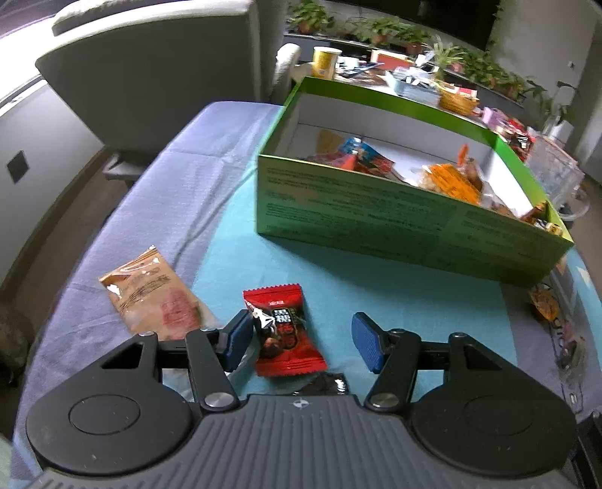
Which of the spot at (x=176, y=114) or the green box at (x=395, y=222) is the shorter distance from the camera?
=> Looks like the green box at (x=395, y=222).
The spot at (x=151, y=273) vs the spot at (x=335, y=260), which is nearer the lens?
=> The closer one is the spot at (x=151, y=273).
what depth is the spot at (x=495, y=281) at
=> Its depth is about 21.0 centimeters.
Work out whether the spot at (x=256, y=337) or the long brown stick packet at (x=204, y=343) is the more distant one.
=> I don't see the long brown stick packet anywhere in the frame.
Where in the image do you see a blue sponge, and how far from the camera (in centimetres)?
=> I don't see a blue sponge.
